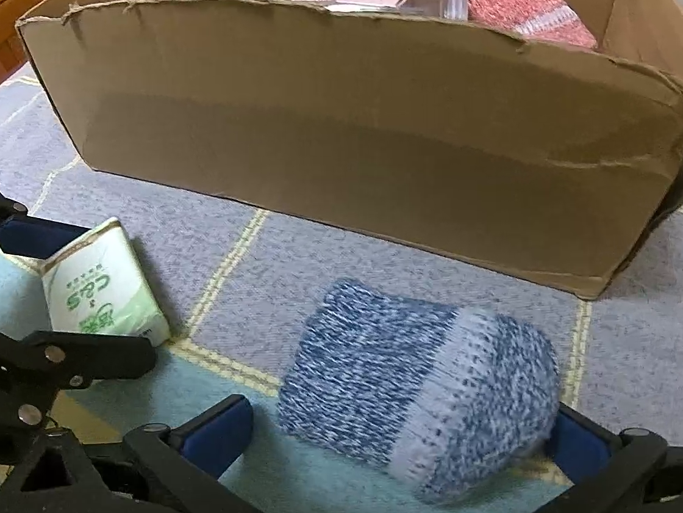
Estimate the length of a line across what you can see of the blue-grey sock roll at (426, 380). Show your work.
Physical size ≈ 4.7 cm
Endpoints: (390, 474), (455, 307)
Size in pixels = √((455 - 390)² + (474 - 307)²) = 179 px
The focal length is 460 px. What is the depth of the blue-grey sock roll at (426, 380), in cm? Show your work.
Depth = focal length × physical size / size in pixels = 460 × 4.7 / 179 = 12.1 cm
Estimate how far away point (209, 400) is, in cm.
15.3
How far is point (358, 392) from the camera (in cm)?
11.2
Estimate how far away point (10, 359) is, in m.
0.091
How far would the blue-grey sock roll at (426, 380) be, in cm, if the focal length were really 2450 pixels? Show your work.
Depth = focal length × physical size / size in pixels = 2450 × 4.7 / 179 = 64.3 cm
